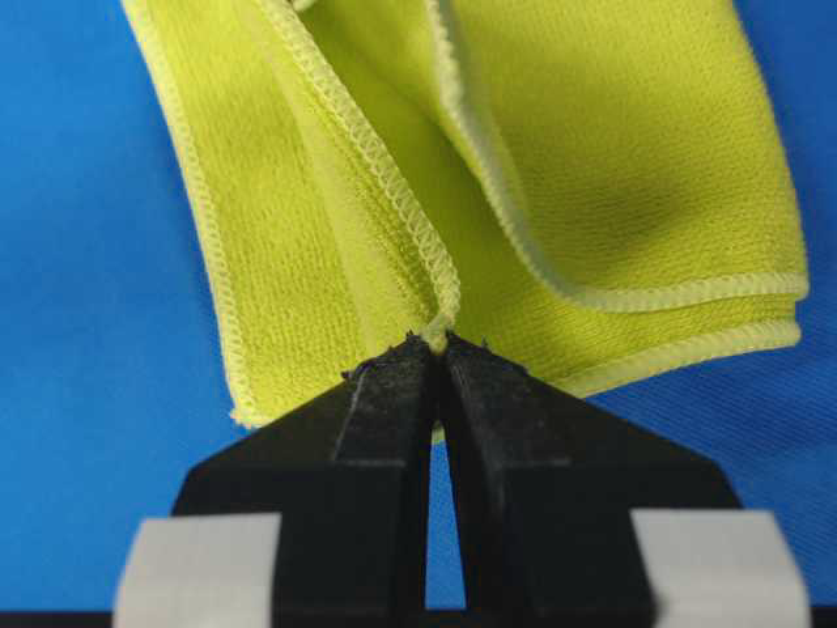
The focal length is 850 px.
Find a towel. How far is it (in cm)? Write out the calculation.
Pixel: (547, 179)
Endpoints: (193, 212), (783, 158)
Apparent span = √((783 − 193)² + (212 − 158)²) = 592 px
Real span ≈ 13.9 cm
Depth = focal length × real span / apparent span = 850 × 13.9 / 592 = 20.0 cm
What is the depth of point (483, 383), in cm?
12.0
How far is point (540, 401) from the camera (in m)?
0.112
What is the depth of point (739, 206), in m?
0.189
